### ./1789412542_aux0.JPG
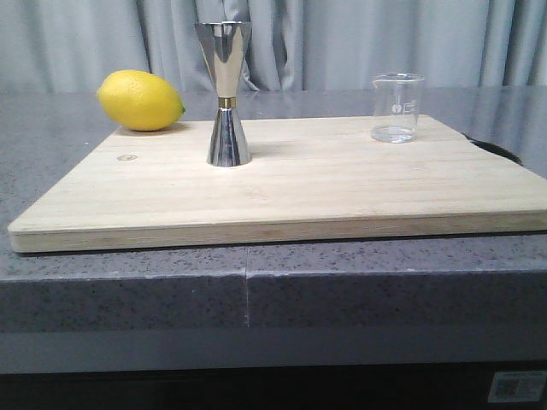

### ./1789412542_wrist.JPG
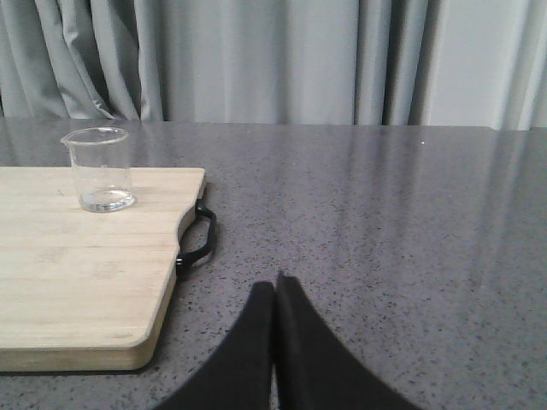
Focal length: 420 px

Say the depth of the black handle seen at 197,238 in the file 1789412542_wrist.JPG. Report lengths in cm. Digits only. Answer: 34.8
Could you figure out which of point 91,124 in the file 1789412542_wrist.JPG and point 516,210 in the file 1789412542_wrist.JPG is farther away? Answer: point 91,124 in the file 1789412542_wrist.JPG
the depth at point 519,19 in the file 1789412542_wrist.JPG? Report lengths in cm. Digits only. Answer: 67.1
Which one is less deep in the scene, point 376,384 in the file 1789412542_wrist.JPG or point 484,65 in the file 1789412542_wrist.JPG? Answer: point 376,384 in the file 1789412542_wrist.JPG
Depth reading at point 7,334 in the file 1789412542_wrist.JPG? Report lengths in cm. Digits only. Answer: 21.2
